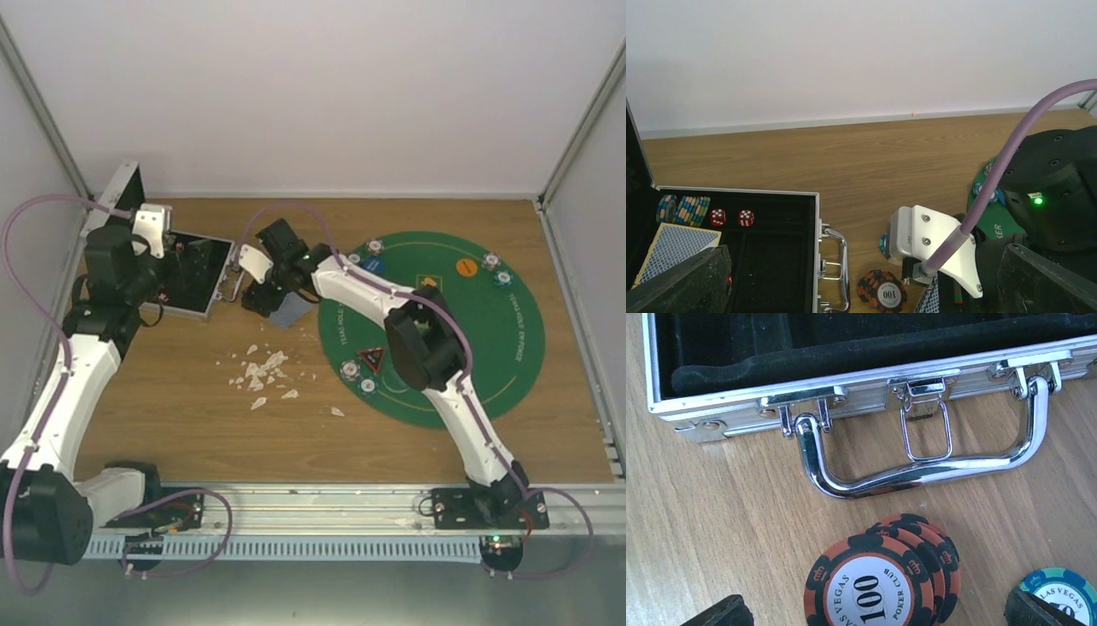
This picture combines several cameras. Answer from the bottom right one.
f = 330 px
Question: distance gripper fingertips→the blue chip at column 1060, row 596 (mm)? No need to be exact.
Answer: The blue chip at column 1060, row 596 is 89 mm away.

Question: 100 mm forward along the gripper axis — would that still leave it short of the case handle at column 929, row 466? (yes/no)
Answer: No

Question: teleop check: sideways distance from claw to the case handle at column 929, row 466 (mm)? No need to be exact.
Answer: 21 mm to the right, approximately.

